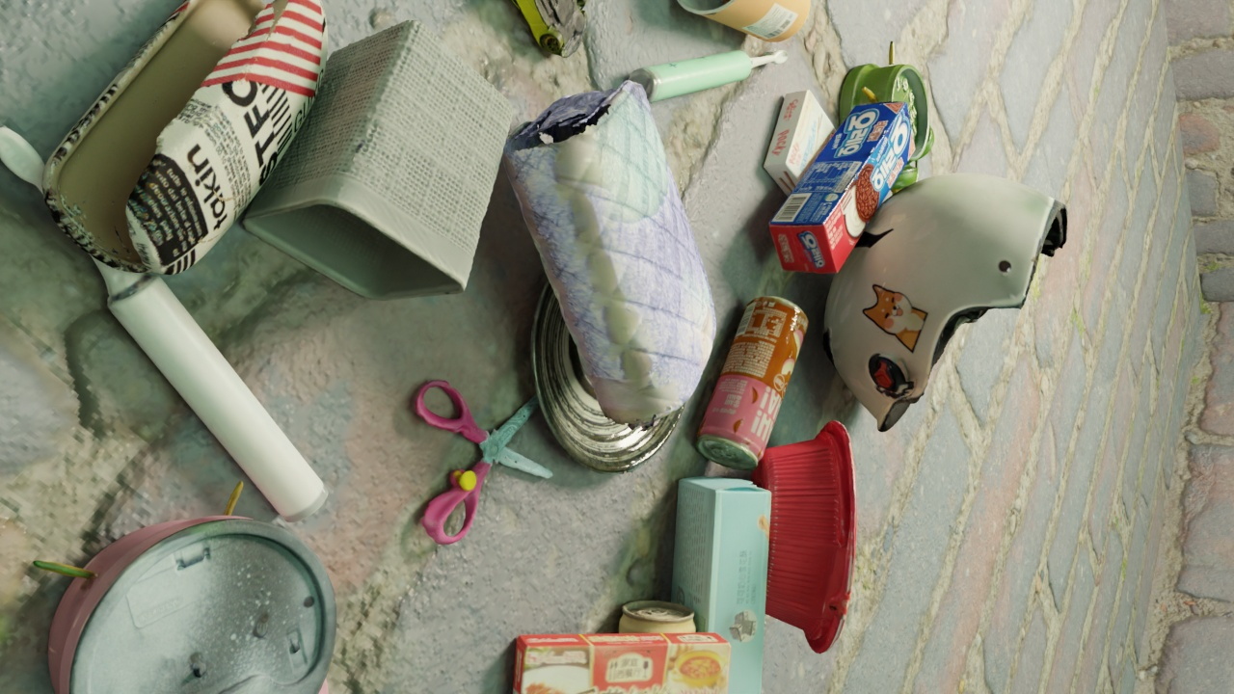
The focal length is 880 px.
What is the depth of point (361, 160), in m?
0.418
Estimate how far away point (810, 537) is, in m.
0.715
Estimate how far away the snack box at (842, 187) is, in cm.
82.6
